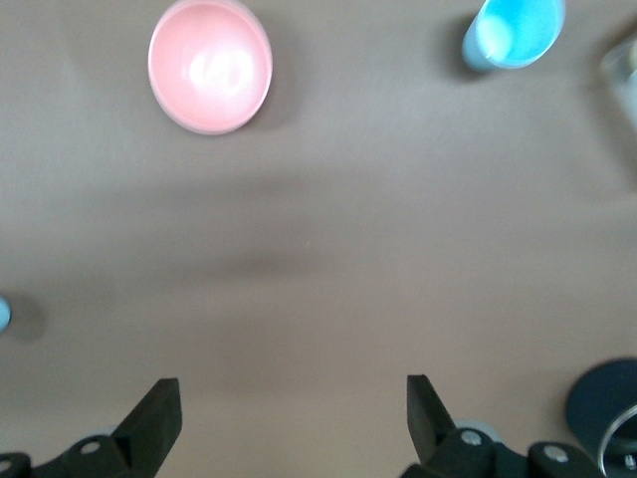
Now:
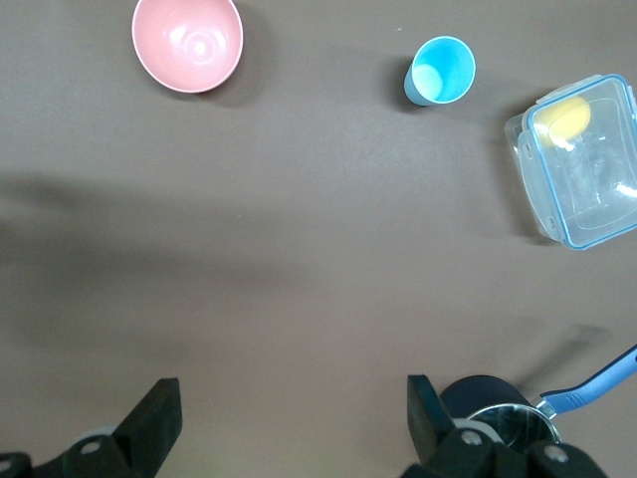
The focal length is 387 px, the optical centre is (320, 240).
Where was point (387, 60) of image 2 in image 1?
[439, 24]
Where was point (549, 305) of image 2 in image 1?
out of view
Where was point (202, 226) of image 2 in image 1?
[272, 263]
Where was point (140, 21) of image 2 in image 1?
[156, 66]
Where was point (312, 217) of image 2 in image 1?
[387, 227]
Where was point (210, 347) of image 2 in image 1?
[309, 381]
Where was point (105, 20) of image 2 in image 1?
[121, 74]
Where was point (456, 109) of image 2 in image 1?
[533, 60]
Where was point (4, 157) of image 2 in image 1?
[66, 240]
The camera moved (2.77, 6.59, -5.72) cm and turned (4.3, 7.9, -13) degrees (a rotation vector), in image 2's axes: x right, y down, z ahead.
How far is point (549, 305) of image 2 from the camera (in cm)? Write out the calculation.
In image 1: out of view, so can't triangulate
Depth ≈ 59.6 cm
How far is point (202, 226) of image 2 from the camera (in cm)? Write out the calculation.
In image 1: (272, 263)
Lens distortion: small
Without the rotation = (272, 263) rotated by (-4.3, -7.9, 13) degrees = (209, 275)
Parallax in y = 275 - 226 = 49 px
Pixels from centre = 275 - 240 = 35 px
Depth = (focal length * move down - pixels from centre * move ahead) / parallax = (387 * 6.59 - 35 * (-5.72)) / 49 = (2550.33 - (-200.2)) / 49 = 2750.53 / 49 = 56.1 cm
